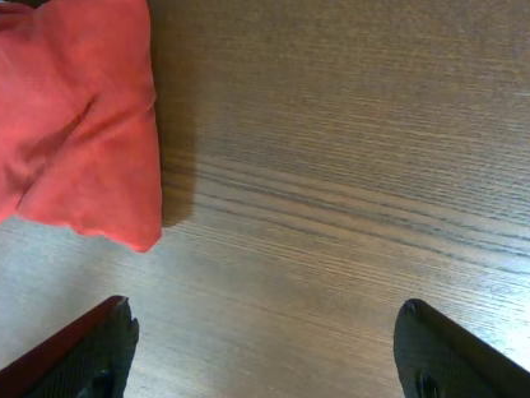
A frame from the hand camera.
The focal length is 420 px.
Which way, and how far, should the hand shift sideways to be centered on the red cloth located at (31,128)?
Left by 13.9 cm.
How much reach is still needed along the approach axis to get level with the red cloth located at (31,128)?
15.9 cm.
